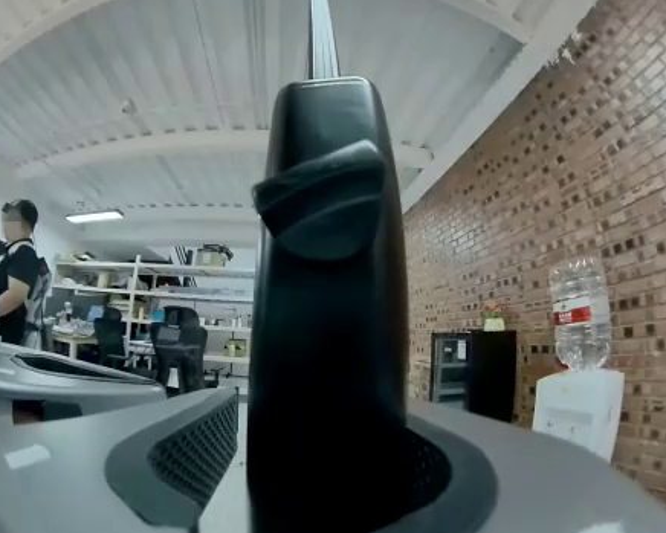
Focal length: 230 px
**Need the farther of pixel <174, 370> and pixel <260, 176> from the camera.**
Pixel <260, 176> sits farther back.

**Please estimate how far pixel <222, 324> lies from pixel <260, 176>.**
5.5 feet or so.

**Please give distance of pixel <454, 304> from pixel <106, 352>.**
Close to 9.3 feet.

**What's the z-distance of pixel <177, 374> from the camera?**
About 4.0 feet from the camera.

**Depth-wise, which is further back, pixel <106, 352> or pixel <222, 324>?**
Pixel <222, 324> is deeper.

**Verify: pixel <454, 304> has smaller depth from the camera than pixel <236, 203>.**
yes

